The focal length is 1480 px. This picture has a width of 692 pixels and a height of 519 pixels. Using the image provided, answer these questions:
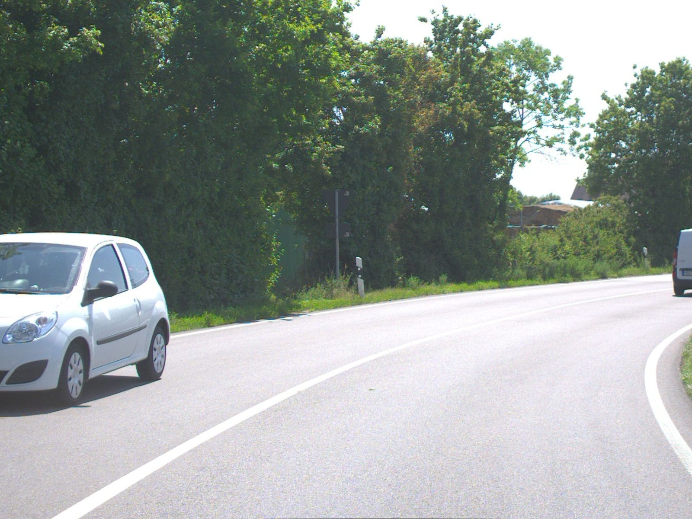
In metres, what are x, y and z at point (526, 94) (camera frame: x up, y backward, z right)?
(4.99, -45.12, 5.50)

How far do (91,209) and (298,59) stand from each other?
19.7 feet

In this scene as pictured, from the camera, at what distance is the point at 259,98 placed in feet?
90.3

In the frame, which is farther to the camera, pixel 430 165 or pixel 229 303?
pixel 430 165

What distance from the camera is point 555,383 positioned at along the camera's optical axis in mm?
15728

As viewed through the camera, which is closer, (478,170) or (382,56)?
(382,56)

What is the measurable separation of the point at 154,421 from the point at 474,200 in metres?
33.2

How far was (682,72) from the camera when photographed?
62.2m

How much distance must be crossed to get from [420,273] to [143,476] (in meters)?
32.4

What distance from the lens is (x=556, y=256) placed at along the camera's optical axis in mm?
51073

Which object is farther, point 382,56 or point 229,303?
point 382,56

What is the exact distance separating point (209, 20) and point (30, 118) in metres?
5.34

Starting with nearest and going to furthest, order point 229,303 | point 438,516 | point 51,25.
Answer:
point 438,516 < point 51,25 < point 229,303

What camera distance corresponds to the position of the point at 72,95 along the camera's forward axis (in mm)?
23356

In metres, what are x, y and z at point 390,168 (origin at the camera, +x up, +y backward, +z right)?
(2.35, -38.74, 1.17)

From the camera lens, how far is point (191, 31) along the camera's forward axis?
28.0 meters

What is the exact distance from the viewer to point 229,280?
28.8 meters

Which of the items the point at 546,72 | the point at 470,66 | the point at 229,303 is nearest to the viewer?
the point at 229,303

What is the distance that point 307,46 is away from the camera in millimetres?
28184

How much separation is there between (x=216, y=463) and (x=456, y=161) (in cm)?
3360

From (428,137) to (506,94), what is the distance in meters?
3.85

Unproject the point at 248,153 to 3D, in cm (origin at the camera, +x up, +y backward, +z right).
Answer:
(218, -3068, -201)

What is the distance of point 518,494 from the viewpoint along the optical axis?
892cm
